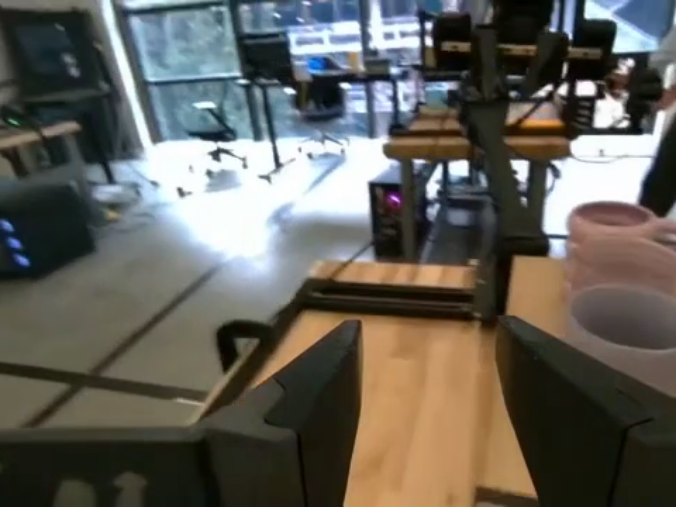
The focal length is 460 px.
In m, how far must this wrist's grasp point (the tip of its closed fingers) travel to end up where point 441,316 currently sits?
0.675

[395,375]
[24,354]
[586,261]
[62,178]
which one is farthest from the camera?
[62,178]

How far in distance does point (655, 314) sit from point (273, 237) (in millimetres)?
2883

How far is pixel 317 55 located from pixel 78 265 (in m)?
2.579

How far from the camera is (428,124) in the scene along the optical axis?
2144mm

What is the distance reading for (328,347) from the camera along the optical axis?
3.46 inches

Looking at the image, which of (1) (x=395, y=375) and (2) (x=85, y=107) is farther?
(2) (x=85, y=107)

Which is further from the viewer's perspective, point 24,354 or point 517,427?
point 24,354

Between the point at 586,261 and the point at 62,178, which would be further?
the point at 62,178

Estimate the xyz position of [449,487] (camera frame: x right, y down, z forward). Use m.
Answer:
(0.121, 0.253, 0.478)

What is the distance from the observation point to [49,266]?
2.958 metres

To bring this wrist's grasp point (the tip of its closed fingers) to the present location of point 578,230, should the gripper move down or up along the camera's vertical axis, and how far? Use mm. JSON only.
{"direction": "up", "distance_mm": 43}

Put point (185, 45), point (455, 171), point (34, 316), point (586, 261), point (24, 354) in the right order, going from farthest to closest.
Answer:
1. point (185, 45)
2. point (455, 171)
3. point (34, 316)
4. point (24, 354)
5. point (586, 261)

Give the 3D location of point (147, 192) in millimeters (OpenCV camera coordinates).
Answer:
(-1691, -548, 4273)

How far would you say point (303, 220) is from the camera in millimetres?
3357

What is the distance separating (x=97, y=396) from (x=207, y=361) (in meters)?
0.423

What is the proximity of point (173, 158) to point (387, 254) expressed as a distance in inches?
131.90

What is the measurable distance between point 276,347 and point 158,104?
511.6cm

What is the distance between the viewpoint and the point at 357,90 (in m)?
4.485

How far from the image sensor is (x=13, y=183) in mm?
3001

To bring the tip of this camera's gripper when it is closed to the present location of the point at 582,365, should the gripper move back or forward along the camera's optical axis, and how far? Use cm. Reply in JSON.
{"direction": "back", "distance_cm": 3.4}

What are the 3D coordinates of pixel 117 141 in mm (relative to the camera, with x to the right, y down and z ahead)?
(-2070, -1061, 4549)

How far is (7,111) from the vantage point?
9.932 feet

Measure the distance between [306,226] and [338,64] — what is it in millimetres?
1729

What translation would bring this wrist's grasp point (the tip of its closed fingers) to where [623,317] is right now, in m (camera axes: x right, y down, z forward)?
(0.202, 0.030, 0.226)

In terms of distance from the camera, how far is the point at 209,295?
8.285 feet

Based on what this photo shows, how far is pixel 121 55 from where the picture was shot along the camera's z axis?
4.848 metres
